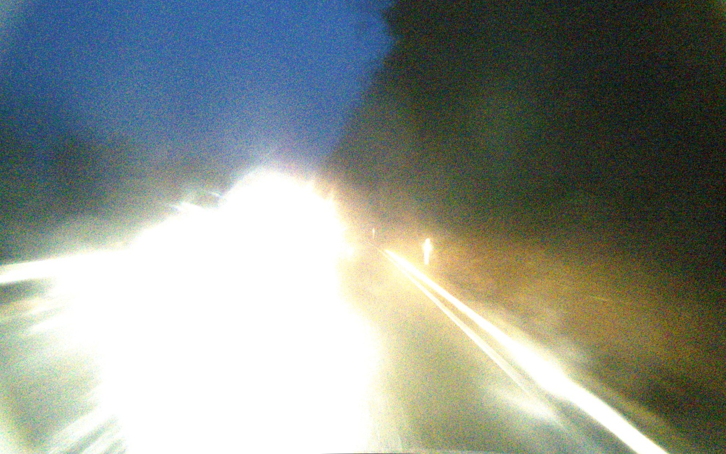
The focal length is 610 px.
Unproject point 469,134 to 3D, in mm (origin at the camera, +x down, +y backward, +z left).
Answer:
(-4386, -31664, -5184)

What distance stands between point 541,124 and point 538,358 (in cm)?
1315

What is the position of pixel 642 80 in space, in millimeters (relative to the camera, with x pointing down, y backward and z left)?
(-3347, -14995, -6717)

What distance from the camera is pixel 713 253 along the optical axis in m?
8.31

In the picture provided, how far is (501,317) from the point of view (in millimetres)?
9361

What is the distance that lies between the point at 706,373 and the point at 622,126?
30.3ft

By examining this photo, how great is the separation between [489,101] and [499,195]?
201 inches

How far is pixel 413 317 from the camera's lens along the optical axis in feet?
34.2

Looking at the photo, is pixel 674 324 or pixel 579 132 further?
pixel 579 132

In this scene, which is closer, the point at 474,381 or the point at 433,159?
the point at 474,381

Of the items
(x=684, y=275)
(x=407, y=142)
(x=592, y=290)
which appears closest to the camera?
(x=684, y=275)

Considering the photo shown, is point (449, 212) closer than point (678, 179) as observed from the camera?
No

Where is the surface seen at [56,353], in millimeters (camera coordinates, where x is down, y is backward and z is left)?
(1483, -7321, 3747)

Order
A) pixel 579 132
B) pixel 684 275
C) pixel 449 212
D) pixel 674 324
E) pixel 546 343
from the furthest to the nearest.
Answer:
pixel 449 212
pixel 579 132
pixel 684 275
pixel 546 343
pixel 674 324

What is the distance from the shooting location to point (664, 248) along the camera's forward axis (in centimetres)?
955

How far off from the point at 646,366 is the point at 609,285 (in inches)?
128

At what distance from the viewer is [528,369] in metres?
6.55

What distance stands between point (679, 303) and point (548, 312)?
2884 mm

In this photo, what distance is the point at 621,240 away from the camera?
11374 millimetres

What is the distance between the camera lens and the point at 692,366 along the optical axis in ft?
19.9

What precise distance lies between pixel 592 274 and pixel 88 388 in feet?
26.7

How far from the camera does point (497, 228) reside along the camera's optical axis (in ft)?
85.6

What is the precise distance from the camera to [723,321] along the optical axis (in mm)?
6390
